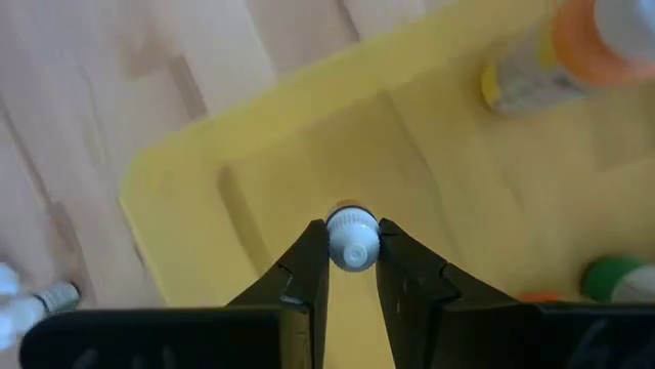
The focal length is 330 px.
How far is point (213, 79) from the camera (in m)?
0.192
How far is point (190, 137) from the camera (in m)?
0.195
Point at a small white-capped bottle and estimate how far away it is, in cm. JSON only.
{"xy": [352, 243], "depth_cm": 9.5}
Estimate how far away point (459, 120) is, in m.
0.178
